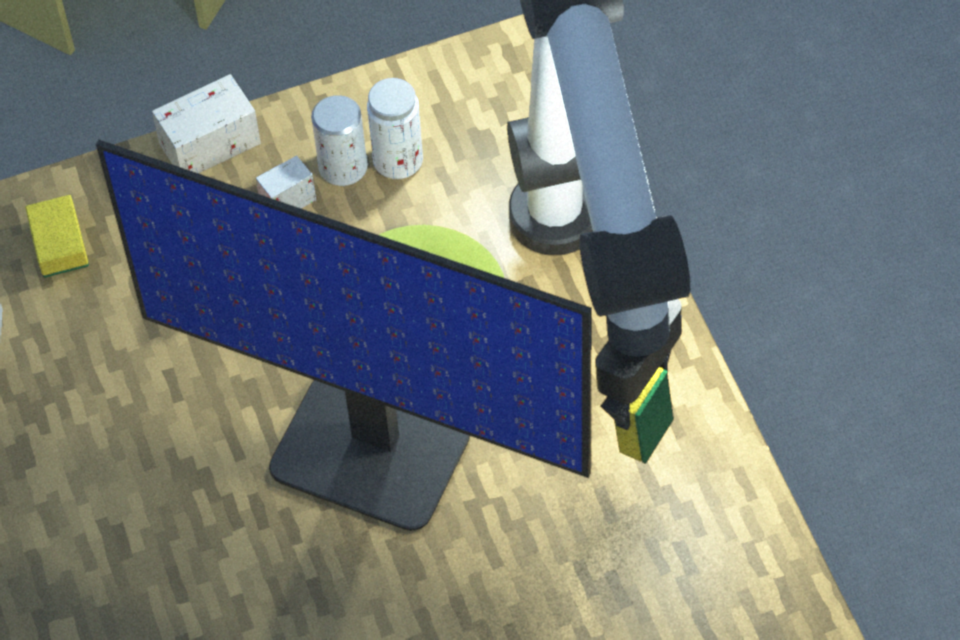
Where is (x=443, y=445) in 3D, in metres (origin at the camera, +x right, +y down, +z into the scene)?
(-0.046, 0.158, 3.295)

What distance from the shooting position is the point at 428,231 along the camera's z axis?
11.348 ft

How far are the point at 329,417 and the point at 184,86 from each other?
56.12 inches

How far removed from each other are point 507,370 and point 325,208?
61.8 centimetres

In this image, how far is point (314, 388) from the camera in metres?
3.346

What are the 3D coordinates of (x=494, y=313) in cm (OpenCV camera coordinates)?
(1.6, -0.7, 288.0)

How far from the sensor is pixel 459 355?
2.992 metres

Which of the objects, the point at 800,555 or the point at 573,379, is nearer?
the point at 573,379

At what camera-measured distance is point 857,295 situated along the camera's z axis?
4.324 m

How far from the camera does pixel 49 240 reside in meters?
3.446

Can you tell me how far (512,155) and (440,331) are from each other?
473 mm

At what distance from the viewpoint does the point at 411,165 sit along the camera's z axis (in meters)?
3.506

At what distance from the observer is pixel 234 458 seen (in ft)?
10.848

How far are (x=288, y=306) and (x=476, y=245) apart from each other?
44.5 cm

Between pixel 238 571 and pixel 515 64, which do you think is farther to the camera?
pixel 515 64

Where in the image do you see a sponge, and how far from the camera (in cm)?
[647, 419], 306.8 cm

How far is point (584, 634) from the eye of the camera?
10.369 feet

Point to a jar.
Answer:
(394, 128)

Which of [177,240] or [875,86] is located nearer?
[177,240]
